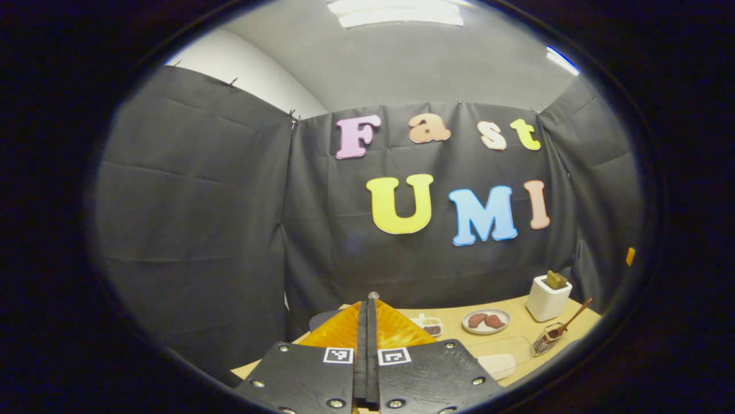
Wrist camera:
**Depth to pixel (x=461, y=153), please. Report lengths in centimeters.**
Approx. 91.8 cm.

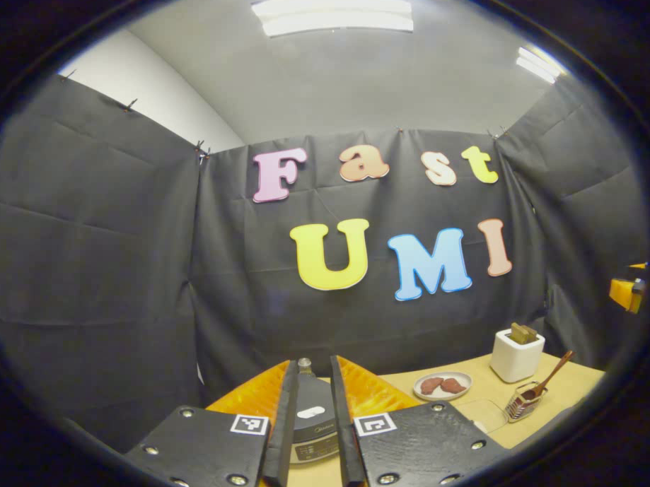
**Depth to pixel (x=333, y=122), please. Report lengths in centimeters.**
Approx. 261.9 cm.

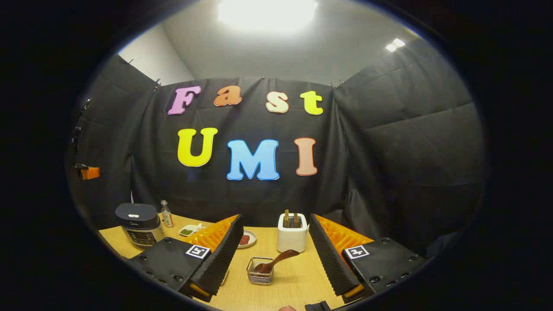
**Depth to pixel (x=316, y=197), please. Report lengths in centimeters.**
Approx. 102.0 cm.

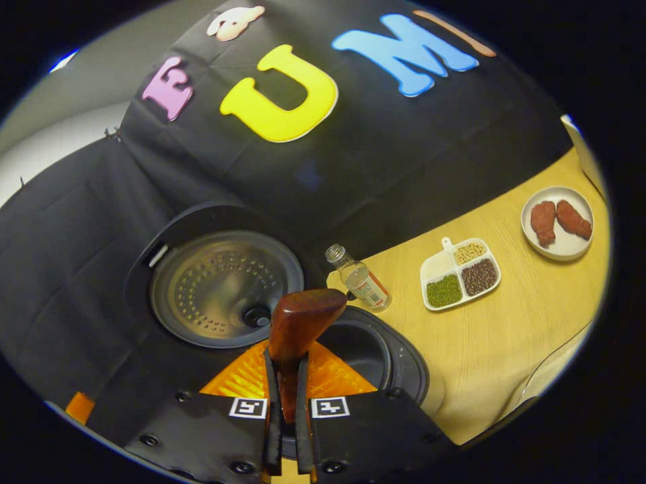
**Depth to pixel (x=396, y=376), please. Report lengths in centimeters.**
Approx. 15.5 cm.

